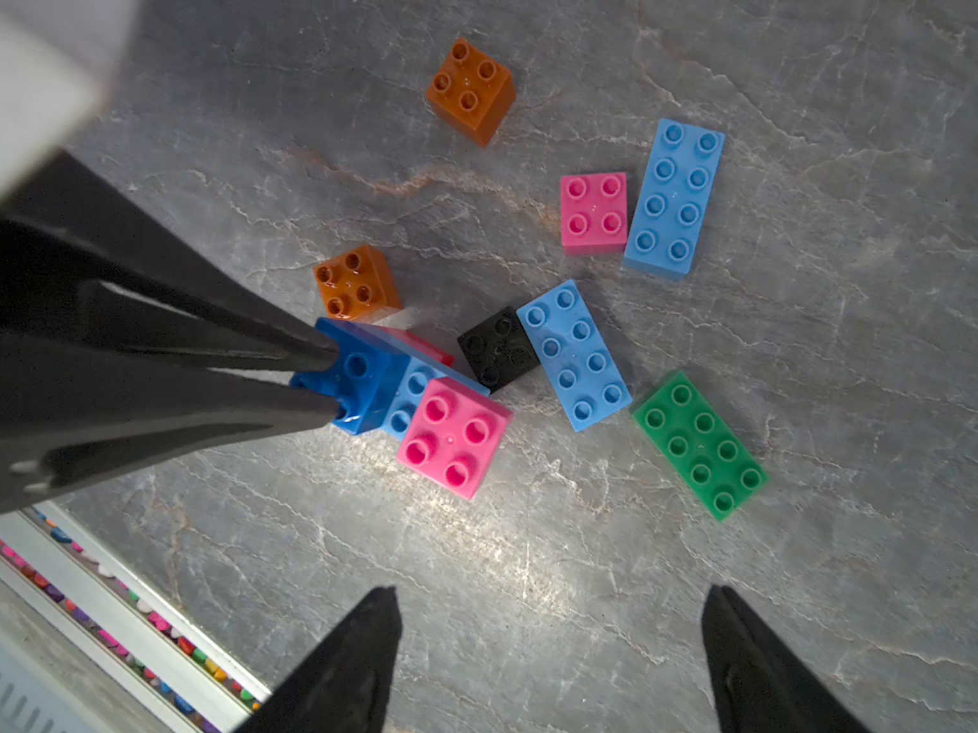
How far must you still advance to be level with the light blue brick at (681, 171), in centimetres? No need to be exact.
around 16 centimetres
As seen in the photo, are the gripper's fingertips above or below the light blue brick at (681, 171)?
below
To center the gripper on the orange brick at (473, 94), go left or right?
left
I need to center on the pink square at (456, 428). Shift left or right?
left
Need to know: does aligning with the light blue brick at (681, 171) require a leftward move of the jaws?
no
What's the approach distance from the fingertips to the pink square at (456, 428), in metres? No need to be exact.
around 0.07 metres
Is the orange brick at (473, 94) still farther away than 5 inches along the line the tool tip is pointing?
yes
